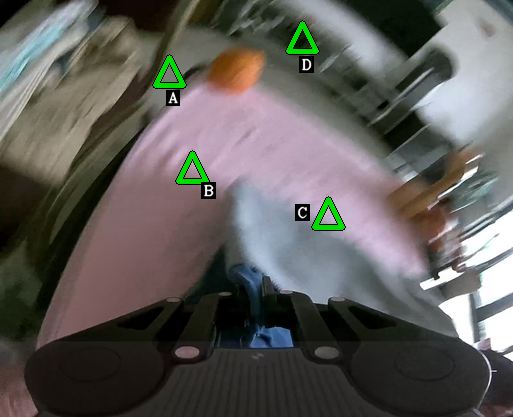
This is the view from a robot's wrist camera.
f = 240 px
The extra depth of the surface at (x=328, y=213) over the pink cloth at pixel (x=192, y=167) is 11 centimeters.
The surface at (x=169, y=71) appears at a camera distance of 105 centimeters.
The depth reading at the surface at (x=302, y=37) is 167 centimeters.
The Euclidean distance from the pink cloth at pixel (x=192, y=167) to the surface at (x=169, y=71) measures 115 centimeters.
